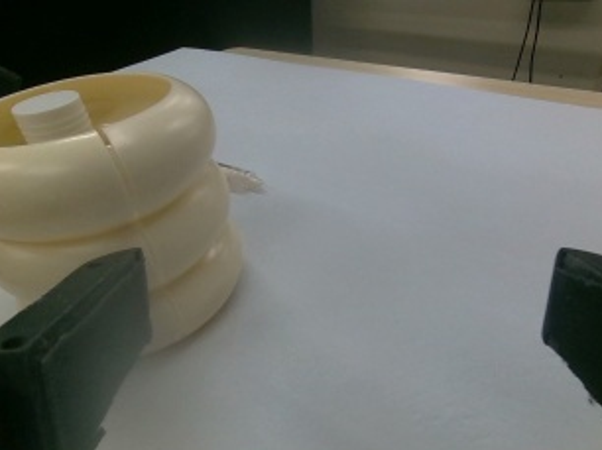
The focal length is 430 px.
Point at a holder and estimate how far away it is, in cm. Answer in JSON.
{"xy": [87, 185], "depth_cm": 13.2}
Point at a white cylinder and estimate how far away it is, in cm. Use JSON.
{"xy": [52, 112], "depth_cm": 16.8}
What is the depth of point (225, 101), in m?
0.44
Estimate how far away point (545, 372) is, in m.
0.16
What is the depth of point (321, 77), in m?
0.47
